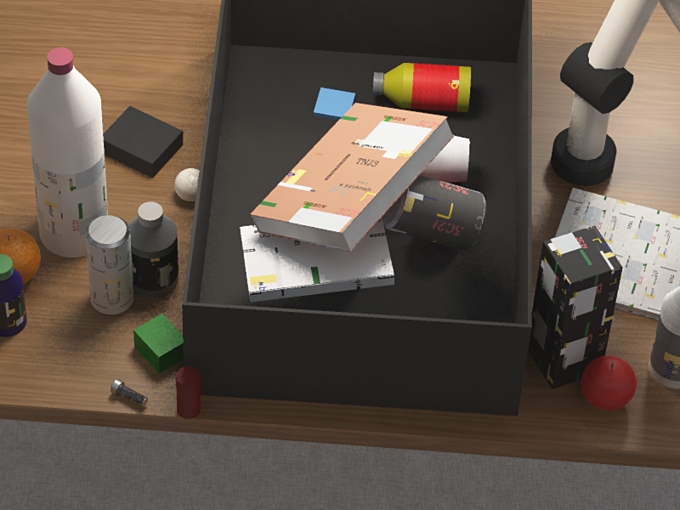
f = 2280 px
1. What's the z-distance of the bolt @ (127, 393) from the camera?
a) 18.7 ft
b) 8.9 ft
b
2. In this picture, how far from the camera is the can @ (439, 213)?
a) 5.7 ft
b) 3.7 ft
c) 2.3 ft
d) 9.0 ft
d
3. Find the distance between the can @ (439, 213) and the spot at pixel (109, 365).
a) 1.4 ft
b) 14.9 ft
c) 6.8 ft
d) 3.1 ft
a
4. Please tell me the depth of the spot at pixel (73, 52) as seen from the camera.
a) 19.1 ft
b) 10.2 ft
b
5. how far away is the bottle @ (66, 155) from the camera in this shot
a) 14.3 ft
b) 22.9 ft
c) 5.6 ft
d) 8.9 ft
d
